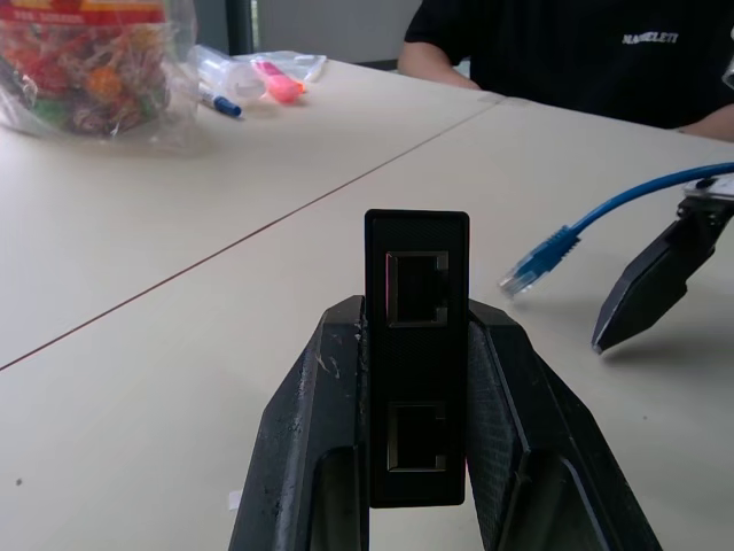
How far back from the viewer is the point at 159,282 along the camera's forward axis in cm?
22.6

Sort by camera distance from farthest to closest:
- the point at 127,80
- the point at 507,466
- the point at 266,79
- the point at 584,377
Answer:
1. the point at 266,79
2. the point at 127,80
3. the point at 584,377
4. the point at 507,466

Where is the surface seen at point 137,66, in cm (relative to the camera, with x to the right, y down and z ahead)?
(-18.2, -16.8, 35.6)

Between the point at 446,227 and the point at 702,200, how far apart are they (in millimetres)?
177

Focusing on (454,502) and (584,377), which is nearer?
(454,502)

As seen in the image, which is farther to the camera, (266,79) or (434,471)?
(266,79)

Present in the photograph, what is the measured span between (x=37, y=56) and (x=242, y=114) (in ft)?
0.608

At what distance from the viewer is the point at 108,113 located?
364 mm

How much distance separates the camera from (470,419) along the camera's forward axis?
77 millimetres

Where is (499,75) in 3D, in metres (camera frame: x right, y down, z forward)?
(0.242, -0.368, 0.817)

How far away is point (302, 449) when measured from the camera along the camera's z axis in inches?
2.32

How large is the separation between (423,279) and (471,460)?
3.2 centimetres

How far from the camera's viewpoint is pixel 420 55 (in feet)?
2.732

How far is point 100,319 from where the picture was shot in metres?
0.200

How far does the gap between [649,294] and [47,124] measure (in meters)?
0.437

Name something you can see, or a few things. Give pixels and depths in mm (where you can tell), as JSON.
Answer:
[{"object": "black shirt", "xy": [574, 47]}, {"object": "small black box", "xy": [418, 344], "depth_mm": 81}]

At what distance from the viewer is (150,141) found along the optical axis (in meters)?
0.375

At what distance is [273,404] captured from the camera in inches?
2.60
